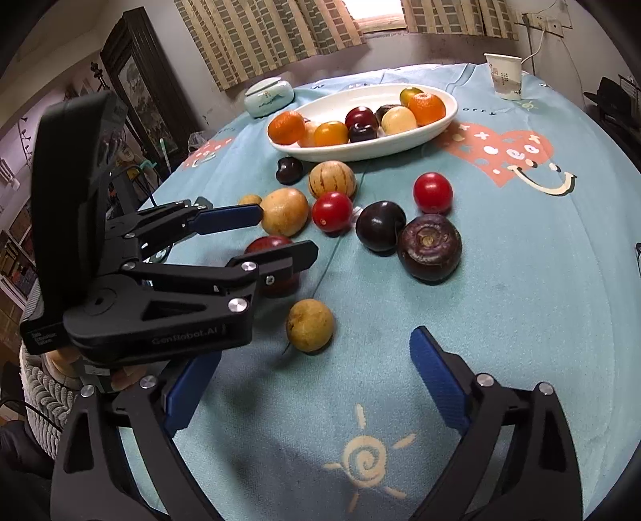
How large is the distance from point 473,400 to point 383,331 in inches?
2.80

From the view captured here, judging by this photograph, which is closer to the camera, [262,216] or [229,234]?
[262,216]

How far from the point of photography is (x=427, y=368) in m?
0.090

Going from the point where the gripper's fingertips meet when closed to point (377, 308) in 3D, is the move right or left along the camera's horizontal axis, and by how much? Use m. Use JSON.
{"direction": "right", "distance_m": 0.034}

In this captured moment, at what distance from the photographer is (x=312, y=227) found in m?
0.206

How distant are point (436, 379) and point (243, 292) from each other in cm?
8.2

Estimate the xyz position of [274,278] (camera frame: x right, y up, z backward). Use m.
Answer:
(-0.020, -0.008, -0.113)

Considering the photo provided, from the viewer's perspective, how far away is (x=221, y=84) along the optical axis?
1084 mm

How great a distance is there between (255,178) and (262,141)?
0.476ft

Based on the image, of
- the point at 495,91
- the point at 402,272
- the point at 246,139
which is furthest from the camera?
the point at 246,139

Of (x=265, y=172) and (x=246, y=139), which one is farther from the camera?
(x=246, y=139)

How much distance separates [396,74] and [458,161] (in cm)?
42.7

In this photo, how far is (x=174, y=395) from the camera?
2.49 inches

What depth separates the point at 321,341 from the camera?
0.408ft

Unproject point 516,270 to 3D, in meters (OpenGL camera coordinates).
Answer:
(0.122, -0.006, -0.115)

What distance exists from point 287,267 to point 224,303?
0.042m

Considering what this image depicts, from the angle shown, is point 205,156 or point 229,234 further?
point 205,156

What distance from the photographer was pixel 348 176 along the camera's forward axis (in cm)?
19.3

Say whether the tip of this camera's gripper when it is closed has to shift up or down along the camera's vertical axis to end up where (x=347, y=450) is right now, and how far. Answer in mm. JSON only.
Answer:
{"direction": "down", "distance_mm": 53}

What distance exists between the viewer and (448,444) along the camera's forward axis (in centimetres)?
7.7

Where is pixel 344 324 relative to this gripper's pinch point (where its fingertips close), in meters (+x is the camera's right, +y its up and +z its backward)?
(0.015, 0.000, -0.011)

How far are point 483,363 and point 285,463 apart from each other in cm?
11.1

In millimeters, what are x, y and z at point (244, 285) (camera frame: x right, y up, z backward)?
(-29, -9, -94)

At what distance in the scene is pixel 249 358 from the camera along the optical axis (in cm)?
14.3

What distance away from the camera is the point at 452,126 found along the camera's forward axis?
0.791 feet

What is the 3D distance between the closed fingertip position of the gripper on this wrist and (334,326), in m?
0.015

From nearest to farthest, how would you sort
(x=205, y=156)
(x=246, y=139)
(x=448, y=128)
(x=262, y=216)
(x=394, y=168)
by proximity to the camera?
(x=262, y=216) → (x=394, y=168) → (x=448, y=128) → (x=246, y=139) → (x=205, y=156)
